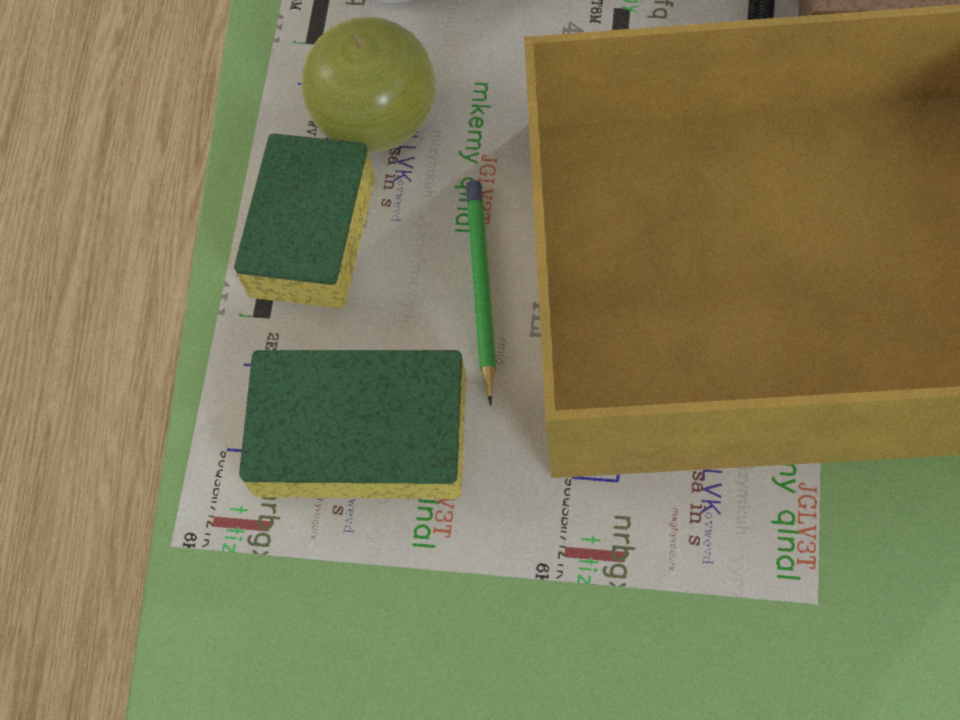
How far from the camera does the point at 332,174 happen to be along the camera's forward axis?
81.0cm

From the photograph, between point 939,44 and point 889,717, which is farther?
point 939,44

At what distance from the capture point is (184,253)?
171.2cm

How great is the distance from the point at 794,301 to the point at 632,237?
99mm

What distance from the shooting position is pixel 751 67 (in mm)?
805

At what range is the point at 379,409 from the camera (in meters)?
0.76

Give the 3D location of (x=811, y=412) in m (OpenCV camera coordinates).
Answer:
(0.161, 0.025, 0.690)

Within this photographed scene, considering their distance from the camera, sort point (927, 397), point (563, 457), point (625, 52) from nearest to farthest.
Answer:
point (927, 397) < point (563, 457) < point (625, 52)

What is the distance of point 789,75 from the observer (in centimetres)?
81.3

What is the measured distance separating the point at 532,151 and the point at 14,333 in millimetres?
1103

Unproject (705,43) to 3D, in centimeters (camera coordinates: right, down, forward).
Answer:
(12.4, -17.4, 78.3)

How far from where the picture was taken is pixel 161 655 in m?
0.74

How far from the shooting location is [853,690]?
0.71 meters

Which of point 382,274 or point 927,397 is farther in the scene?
point 382,274

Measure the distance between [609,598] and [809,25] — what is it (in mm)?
326

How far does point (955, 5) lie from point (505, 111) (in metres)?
0.26

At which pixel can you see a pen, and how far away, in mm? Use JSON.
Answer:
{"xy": [481, 285], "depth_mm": 805}

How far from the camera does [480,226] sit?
82.1cm
